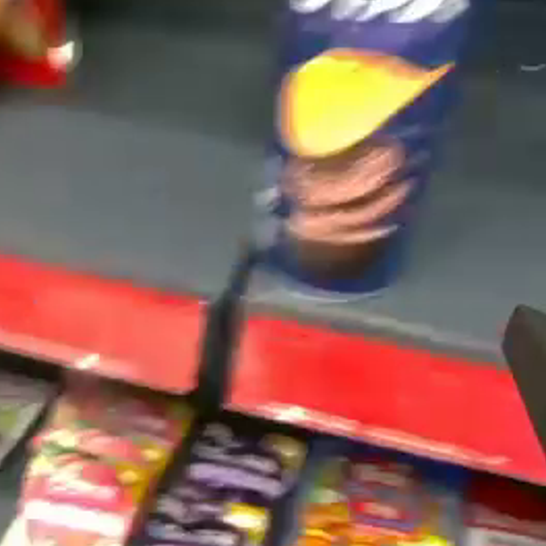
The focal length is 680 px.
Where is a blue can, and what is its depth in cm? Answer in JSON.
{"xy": [375, 23], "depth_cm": 21.1}
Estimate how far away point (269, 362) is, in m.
0.280
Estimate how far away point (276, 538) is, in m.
0.633
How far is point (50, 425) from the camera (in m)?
0.721
